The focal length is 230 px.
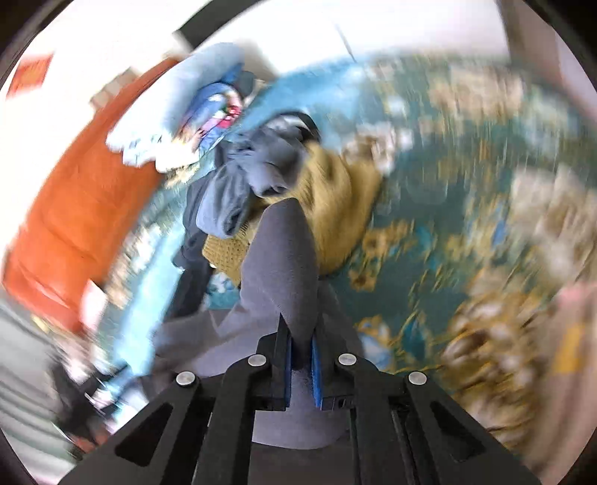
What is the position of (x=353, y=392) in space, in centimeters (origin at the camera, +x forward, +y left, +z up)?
(6.7, -1.9, -4.6)

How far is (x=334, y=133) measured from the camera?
1.568ft

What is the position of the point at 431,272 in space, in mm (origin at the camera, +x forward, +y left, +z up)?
(247, -163, -17)

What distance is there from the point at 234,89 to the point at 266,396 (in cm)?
115.7

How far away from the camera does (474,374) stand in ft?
0.545

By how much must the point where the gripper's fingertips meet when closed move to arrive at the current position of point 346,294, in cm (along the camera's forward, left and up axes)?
(16.3, -6.3, -1.0)

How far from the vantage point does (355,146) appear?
42.1cm

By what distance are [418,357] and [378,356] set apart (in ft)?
0.154

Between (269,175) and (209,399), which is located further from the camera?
(269,175)

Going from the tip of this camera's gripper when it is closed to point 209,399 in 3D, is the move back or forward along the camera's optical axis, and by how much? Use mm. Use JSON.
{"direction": "back", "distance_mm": 66}

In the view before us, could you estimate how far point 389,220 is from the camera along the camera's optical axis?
30.9 cm

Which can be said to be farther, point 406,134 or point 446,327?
point 406,134

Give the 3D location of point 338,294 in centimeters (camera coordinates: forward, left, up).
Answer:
(29.8, -5.3, -4.7)

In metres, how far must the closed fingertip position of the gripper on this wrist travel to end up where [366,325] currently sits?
0.160

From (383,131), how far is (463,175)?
20.2 cm

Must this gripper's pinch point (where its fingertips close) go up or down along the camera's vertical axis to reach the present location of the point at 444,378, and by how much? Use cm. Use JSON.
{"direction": "down", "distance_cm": 9.1}

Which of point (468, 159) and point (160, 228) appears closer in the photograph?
point (468, 159)

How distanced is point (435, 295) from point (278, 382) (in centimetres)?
23.3

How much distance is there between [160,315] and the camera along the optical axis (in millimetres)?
497

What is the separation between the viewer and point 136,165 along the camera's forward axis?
0.864 meters

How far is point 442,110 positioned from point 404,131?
0.130m

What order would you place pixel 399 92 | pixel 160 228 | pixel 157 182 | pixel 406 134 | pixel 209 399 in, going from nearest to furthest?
1. pixel 209 399
2. pixel 406 134
3. pixel 399 92
4. pixel 160 228
5. pixel 157 182

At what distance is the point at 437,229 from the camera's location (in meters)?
0.265

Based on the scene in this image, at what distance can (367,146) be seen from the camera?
40.3cm

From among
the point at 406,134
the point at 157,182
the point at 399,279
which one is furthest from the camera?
the point at 157,182

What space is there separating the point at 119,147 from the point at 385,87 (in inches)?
43.34

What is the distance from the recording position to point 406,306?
9.67 inches
